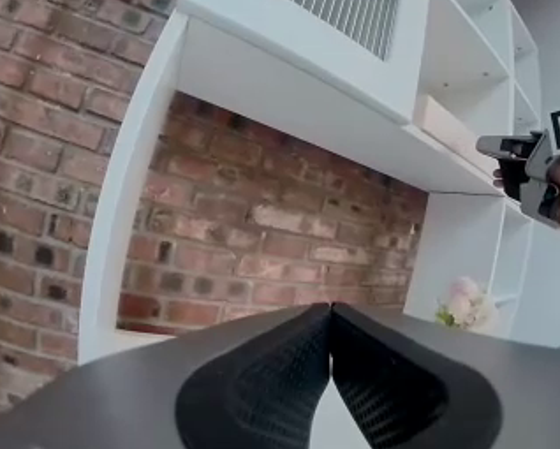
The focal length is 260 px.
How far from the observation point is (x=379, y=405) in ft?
0.27

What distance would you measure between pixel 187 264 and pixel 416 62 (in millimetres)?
543

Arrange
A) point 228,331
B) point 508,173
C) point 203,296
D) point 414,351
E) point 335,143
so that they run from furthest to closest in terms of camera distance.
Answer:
point 203,296 → point 335,143 → point 508,173 → point 228,331 → point 414,351

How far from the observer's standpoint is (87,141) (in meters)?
0.43

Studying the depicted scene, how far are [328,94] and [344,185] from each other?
40.4cm

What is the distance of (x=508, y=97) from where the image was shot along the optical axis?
0.47 meters

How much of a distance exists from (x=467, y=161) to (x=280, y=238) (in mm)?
425

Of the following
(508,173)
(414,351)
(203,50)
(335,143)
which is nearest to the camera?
(414,351)

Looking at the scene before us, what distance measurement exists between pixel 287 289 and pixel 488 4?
103.4 centimetres

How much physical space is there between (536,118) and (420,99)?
2.198 ft

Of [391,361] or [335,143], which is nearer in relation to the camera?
[391,361]

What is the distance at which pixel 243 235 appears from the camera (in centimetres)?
58.2

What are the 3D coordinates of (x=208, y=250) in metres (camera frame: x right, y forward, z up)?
(-0.146, 0.557, -0.056)

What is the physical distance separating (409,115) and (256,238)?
40.7 centimetres

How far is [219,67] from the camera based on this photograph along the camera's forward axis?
11.43 inches

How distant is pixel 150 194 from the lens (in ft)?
1.61

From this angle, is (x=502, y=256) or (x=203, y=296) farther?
(x=502, y=256)

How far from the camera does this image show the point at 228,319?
0.60 metres

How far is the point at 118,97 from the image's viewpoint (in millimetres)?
435

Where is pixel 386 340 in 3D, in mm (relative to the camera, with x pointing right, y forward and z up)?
(32, 80, -38)

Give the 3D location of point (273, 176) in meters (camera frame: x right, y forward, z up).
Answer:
(-0.015, 0.585, 0.104)

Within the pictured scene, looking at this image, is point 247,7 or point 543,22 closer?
point 247,7

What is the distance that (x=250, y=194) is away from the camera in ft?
1.88
